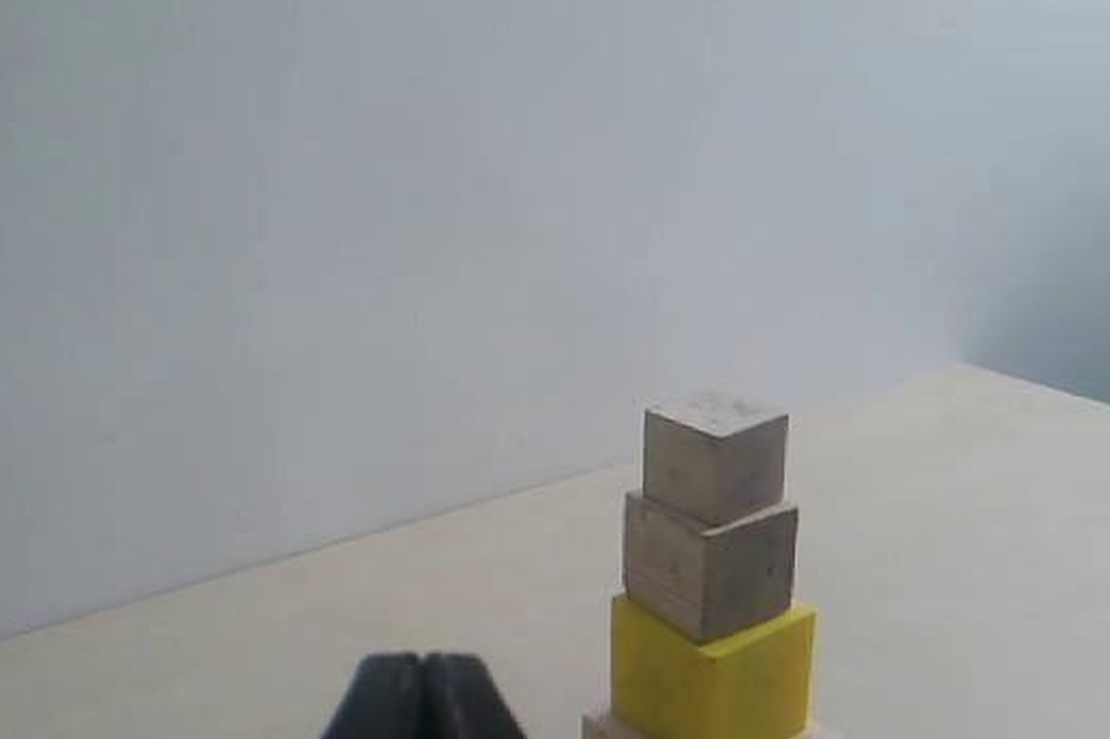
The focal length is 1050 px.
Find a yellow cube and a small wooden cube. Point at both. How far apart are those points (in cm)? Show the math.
Yellow cube: at (721, 701), depth ≈ 42.6 cm
Small wooden cube: at (712, 444), depth ≈ 39.5 cm
Difference across the image ≈ 10.4 cm
Depth difference = 42.6 − 39.5 = 3.1 cm
Distance = √(difference across the image² + depth difference²) = √(10.4² + 3.1²) = 10.9 cm
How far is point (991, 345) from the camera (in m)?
1.111
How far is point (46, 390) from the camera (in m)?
0.671
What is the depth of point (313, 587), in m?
0.751
